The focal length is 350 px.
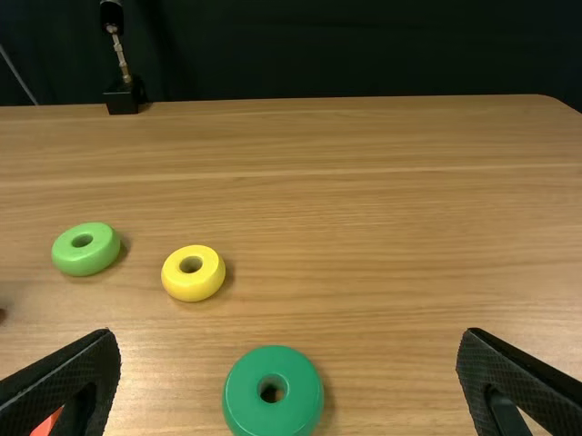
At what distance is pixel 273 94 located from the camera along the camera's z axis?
67.6 cm

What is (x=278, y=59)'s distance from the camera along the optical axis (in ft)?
2.09

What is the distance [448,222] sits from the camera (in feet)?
1.12

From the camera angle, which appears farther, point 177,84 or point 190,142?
point 177,84

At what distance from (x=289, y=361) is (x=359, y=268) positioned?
0.11 m

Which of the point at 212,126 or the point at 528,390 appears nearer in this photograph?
the point at 528,390

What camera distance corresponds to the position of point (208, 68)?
2.136ft

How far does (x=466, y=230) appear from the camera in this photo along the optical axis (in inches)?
13.03

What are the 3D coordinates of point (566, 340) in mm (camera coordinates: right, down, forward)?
(195, 84, 242)

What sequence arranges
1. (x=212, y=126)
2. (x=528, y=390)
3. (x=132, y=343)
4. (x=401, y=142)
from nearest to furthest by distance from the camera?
(x=528, y=390), (x=132, y=343), (x=401, y=142), (x=212, y=126)

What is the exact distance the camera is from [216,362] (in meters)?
0.23

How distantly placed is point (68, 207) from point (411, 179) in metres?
0.37

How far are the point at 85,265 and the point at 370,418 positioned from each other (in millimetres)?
240

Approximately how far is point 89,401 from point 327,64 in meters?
0.66

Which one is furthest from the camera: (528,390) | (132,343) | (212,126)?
(212,126)

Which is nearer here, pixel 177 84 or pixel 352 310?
pixel 352 310

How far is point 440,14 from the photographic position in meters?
0.58

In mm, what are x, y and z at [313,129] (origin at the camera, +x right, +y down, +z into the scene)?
(40, -128, 501)

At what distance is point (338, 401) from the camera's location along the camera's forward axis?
0.21m

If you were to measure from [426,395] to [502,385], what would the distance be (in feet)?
0.54

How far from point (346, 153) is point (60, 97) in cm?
57.1

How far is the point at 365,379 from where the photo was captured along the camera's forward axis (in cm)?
22.3

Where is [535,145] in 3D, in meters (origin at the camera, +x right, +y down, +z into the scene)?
(0.327, -0.097, 0.456)
